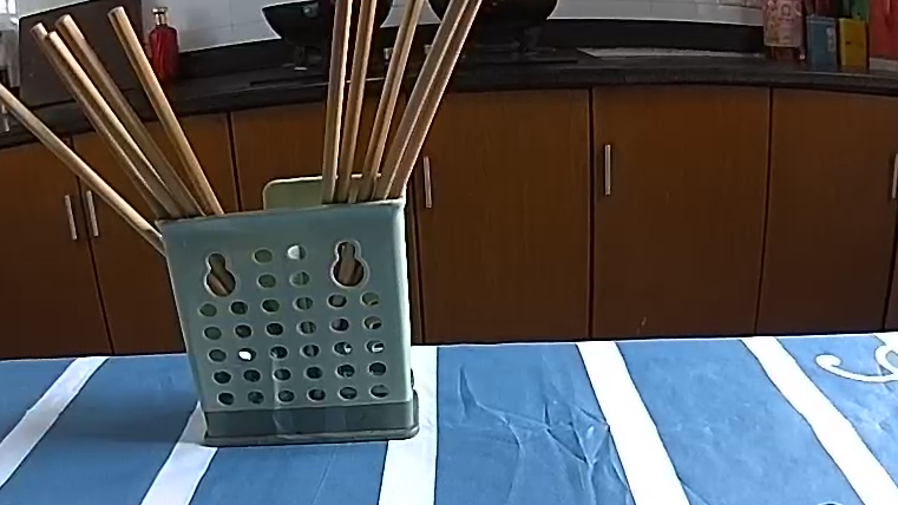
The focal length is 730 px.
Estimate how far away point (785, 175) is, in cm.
141.7
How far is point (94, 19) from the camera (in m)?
1.820
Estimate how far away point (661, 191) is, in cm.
146.0
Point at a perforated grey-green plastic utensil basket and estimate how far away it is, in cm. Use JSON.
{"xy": [296, 352], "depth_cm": 40.1}
